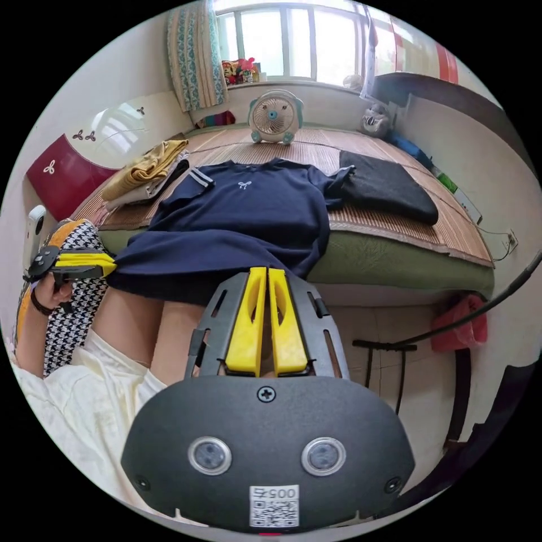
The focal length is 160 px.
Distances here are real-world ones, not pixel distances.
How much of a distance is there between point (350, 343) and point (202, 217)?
0.854 metres

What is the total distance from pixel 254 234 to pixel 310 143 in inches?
32.06

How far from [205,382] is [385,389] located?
987 mm

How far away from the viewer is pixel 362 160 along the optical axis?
1.585ft

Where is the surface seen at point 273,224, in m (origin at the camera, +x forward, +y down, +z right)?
(0.379, -0.121, 0.003)

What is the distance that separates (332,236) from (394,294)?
1.966 ft

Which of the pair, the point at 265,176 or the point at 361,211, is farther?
the point at 265,176

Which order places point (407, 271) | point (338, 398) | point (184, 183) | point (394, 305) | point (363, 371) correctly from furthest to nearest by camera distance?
point (394, 305)
point (363, 371)
point (184, 183)
point (407, 271)
point (338, 398)

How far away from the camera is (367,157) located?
49.5 centimetres

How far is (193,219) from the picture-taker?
1.357 feet

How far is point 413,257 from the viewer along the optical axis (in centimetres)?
34.0

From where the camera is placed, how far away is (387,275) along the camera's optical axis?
37.2 cm

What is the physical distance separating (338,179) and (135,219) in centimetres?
72.6

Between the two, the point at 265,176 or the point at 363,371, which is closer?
the point at 265,176

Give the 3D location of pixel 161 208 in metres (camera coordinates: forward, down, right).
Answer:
(0.418, -0.217, -0.363)

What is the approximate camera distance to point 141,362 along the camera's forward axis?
220mm

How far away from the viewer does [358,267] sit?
38.0 cm

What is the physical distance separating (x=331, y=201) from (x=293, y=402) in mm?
458

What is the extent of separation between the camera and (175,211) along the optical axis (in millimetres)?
411

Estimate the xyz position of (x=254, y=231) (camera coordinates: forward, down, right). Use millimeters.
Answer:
(386, -108, -45)

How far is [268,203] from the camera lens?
420 mm

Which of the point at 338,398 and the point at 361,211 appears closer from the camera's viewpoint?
the point at 338,398

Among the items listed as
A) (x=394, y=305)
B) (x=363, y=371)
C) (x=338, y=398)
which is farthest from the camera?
(x=394, y=305)
